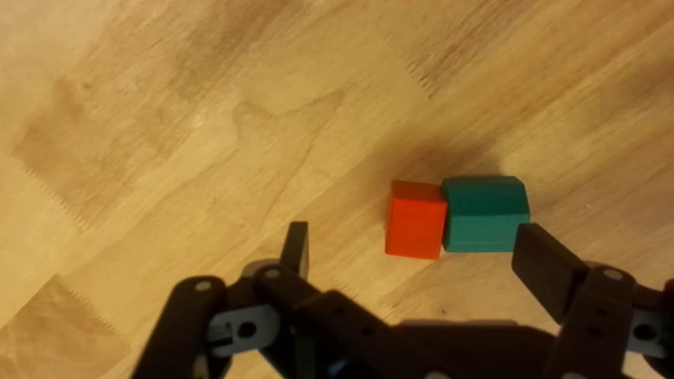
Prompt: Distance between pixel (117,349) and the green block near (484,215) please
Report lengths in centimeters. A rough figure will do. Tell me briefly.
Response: ~27 centimetres

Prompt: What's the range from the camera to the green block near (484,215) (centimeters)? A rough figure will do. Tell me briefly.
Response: I'd say 19 centimetres.

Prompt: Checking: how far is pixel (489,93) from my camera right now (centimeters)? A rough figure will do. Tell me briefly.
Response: It's 20 centimetres away.

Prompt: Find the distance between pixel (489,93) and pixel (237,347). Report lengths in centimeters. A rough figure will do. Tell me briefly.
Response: Around 17 centimetres.

